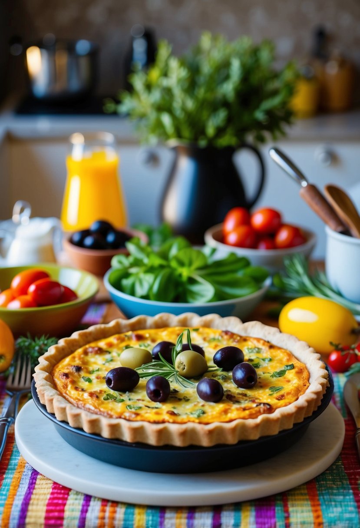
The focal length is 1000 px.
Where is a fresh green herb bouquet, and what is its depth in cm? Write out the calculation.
Pixel: (210, 94)
Edges: (106, 103), (293, 86)
Size in pixels = sqrt((293 - 106)**2 + (103 - 86)**2) = 188 px
Physical size ~ 25.6 cm
Depth = focal length * physical size / size in pixels = 1000 * 25.6 / 188 = 136.2 cm
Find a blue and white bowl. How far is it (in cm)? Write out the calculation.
Pixel: (181, 308)
Edges: (113, 300), (255, 305)
Size in pixels = sqrt((255 - 113)**2 + (305 - 300)**2) = 142 px
Physical size ~ 15.7 cm
Depth = focal length * physical size / size in pixels = 1000 * 15.7 / 142 = 110.6 cm
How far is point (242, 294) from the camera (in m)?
1.117
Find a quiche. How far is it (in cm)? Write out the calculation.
Pixel: (183, 400)
Edges: (36, 381), (327, 383)
Size in pixels = sqrt((327 - 36)**2 + (383 - 381)**2) = 291 px
Physical size ~ 26.1 cm
Depth = focal length * physical size / size in pixels = 1000 * 26.1 / 291 = 89.7 cm
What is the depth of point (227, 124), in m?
1.366
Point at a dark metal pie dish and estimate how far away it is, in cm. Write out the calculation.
Pixel: (183, 455)
Edges: (67, 442), (303, 434)
Size in pixels = sqrt((303 - 67)**2 + (442 - 434)**2) = 236 px
Physical size ~ 19.7 cm
Depth = focal length * physical size / size in pixels = 1000 * 19.7 / 236 = 83.5 cm
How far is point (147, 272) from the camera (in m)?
1.129
